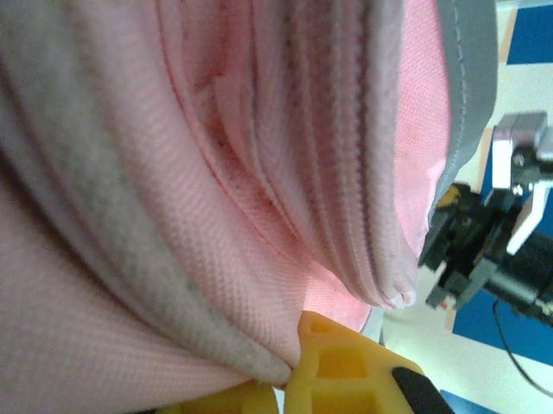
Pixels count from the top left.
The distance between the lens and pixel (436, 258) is 26.2 cm.
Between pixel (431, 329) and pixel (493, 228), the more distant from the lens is pixel (431, 329).
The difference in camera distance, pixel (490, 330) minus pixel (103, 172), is 61.0 cm.
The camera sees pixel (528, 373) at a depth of 62.5 cm.
